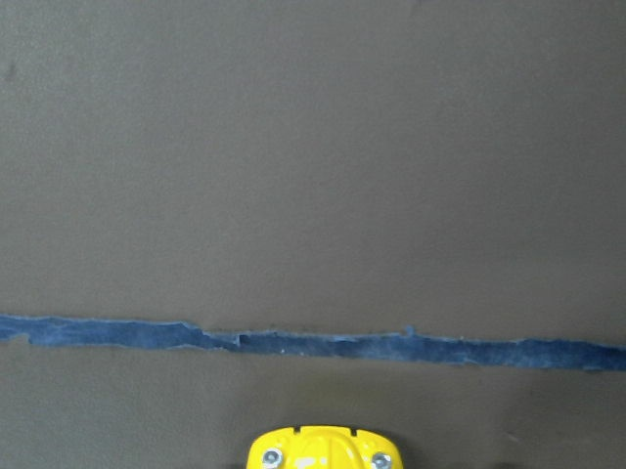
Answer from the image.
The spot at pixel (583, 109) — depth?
~5.6 inches
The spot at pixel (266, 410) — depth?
~5.8 inches
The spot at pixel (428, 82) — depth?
~5.6 inches
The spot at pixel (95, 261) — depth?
~5.7 inches
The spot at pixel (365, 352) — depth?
~5.8 inches
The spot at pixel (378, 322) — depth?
~5.8 inches
